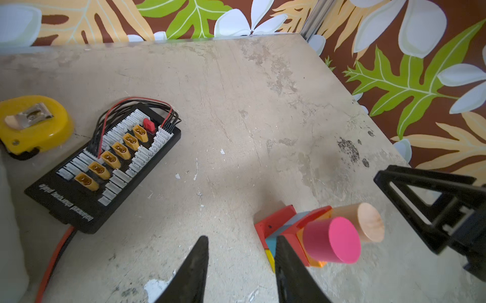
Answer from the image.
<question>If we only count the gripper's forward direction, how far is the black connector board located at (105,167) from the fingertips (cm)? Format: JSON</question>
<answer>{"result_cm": 9.9}</answer>
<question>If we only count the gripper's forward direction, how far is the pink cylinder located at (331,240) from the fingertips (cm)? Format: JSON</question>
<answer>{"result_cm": 2.0}</answer>
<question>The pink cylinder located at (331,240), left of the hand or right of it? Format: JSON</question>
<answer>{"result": "right"}</answer>
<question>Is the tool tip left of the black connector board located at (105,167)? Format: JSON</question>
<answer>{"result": false}</answer>
